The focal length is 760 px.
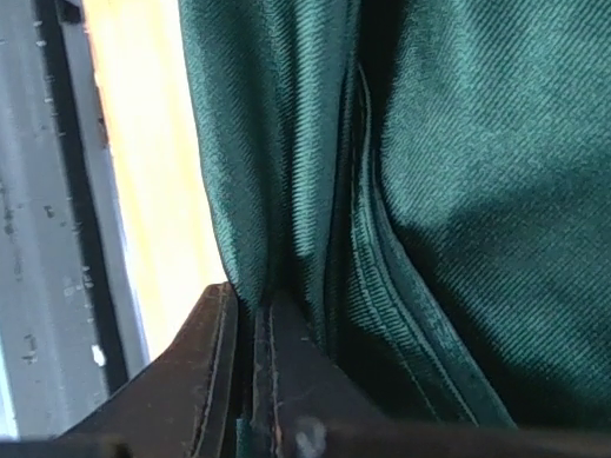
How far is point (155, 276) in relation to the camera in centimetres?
22.2

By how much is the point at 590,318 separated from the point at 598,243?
1.1 centimetres

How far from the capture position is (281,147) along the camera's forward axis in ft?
0.439

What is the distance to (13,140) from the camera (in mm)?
295

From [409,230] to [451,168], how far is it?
0.014 m

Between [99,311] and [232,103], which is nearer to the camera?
[232,103]

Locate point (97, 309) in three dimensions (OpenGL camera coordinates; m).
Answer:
(-0.074, -0.028, -0.264)

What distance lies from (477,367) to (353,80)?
0.164ft

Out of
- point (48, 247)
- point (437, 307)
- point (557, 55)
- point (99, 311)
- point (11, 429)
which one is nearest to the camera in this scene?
point (557, 55)

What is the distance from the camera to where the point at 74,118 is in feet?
0.873

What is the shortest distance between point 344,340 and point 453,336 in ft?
0.076

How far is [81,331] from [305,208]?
17.0 centimetres

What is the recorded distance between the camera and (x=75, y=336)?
0.915 feet

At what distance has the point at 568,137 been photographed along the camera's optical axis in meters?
0.103

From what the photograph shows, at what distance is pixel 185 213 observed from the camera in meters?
0.201

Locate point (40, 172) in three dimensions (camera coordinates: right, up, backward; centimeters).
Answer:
(-10.0, 2.1, -28.0)

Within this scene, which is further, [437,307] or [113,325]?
[113,325]

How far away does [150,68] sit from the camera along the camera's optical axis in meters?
0.203

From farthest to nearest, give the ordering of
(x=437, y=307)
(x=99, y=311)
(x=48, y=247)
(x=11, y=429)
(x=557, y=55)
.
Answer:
1. (x=11, y=429)
2. (x=48, y=247)
3. (x=99, y=311)
4. (x=437, y=307)
5. (x=557, y=55)

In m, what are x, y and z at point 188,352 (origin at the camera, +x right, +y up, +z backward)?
(-0.016, -0.017, -0.105)

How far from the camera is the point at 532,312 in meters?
0.113

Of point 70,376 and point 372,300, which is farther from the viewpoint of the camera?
point 70,376
